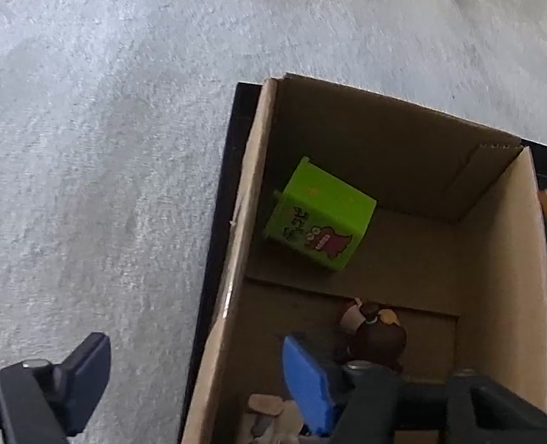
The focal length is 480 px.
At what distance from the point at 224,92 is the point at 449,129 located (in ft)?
0.61

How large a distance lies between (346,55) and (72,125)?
0.25m

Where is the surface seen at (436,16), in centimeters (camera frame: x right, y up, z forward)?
(19.5, 23.5, 49.6)

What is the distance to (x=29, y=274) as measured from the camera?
0.26 m

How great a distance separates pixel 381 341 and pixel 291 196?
90mm

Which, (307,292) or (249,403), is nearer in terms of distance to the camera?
(249,403)

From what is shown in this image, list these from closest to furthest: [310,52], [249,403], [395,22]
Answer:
[249,403], [310,52], [395,22]

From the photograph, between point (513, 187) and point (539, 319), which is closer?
point (539, 319)

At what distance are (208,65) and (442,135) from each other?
0.705ft

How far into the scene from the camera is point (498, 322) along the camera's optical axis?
9.38 inches

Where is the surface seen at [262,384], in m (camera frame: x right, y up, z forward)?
(-0.004, -0.086, 0.245)

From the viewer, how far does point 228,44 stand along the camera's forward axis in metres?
0.40

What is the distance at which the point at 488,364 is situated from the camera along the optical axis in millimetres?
236

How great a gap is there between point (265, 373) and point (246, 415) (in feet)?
0.16

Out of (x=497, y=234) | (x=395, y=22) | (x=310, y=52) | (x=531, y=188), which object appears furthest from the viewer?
(x=395, y=22)

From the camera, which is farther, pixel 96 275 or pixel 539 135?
pixel 539 135

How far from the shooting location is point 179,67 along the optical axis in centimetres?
37.6

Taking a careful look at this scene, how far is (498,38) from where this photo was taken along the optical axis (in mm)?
499

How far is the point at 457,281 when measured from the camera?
29.5cm

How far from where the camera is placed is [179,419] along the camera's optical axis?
0.764 ft

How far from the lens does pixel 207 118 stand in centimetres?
34.5

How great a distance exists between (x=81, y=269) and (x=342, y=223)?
0.498ft

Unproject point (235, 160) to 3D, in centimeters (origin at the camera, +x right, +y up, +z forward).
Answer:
(-2.5, 4.1, 31.7)
